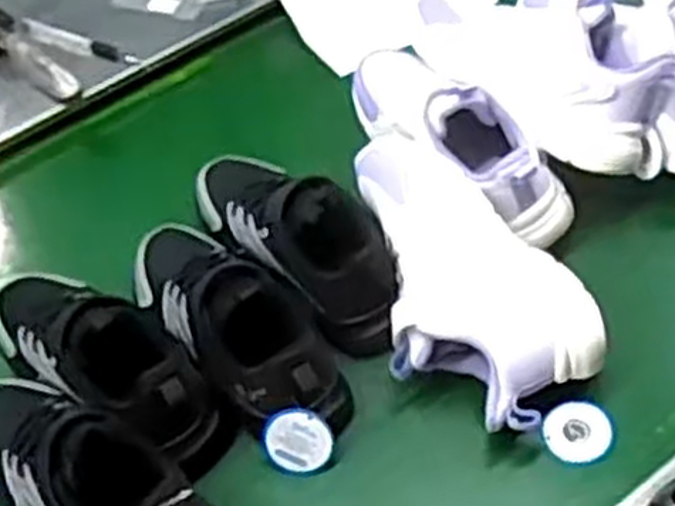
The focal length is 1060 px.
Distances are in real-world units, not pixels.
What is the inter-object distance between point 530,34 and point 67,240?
0.437m

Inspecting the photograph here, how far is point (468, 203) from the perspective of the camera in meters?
0.744

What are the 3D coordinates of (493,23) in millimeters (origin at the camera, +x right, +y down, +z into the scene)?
(123, -181, 823)

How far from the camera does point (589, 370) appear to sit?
0.704 m

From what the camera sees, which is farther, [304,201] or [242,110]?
[242,110]

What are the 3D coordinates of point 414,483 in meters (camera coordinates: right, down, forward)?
(0.054, 0.160, 0.736)

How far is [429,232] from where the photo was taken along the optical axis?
0.740 meters

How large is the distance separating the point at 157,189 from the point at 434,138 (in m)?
0.296

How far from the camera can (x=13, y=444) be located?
2.339ft

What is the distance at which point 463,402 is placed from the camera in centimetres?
76.0

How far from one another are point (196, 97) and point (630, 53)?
39.5 cm

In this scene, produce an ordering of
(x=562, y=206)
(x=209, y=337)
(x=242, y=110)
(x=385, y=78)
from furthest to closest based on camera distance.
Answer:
(x=242, y=110) > (x=385, y=78) > (x=562, y=206) > (x=209, y=337)

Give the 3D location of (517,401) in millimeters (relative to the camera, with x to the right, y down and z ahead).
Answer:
(121, 99, 703)

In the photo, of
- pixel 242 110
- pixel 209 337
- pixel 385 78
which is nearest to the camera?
pixel 209 337

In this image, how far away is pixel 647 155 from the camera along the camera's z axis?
801 mm

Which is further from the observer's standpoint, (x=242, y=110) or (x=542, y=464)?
(x=242, y=110)

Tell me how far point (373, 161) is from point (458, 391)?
18.1 centimetres

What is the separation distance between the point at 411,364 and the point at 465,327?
48 millimetres

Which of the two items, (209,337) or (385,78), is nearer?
(209,337)

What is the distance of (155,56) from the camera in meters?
0.962

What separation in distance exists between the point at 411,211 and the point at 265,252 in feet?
0.385

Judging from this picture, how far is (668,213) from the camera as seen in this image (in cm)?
83.1

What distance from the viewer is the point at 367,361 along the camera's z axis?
793 millimetres
